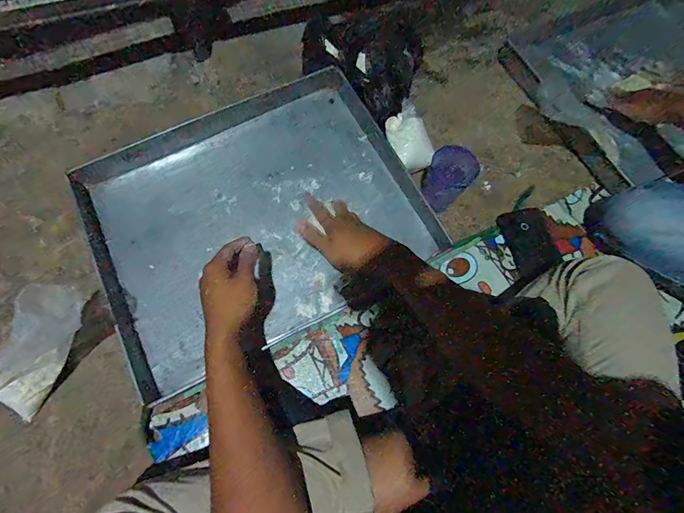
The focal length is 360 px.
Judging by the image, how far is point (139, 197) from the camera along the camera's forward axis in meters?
0.619

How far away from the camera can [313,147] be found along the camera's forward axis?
0.673m

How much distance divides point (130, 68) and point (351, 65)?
17.30 inches

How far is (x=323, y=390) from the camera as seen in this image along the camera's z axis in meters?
0.536

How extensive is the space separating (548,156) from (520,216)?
0.156m

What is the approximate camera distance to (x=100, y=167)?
0.623 metres

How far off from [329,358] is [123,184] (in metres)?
0.465

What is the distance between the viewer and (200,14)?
0.689 meters

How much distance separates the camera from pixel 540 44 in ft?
2.051

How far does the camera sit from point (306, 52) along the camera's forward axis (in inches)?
28.12

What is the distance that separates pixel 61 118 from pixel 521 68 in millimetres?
892

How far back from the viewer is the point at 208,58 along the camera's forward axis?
0.726 m

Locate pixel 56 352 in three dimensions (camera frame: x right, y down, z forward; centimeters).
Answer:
(-40.5, 13.7, 50.1)

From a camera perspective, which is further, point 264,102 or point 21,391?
point 264,102

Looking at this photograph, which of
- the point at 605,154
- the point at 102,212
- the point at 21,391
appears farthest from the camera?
the point at 605,154

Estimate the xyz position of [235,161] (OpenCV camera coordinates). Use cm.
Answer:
(-19.7, -17.6, 66.3)

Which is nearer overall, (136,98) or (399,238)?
(399,238)

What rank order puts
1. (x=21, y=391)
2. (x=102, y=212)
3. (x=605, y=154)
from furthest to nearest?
1. (x=605, y=154)
2. (x=102, y=212)
3. (x=21, y=391)

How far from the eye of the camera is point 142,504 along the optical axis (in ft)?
1.203

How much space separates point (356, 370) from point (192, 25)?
2.333ft

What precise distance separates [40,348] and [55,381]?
0.059 metres

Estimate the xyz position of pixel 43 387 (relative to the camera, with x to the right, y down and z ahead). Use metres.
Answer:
(-0.421, 0.184, 0.495)

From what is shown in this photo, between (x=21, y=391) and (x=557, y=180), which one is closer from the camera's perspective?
(x=21, y=391)
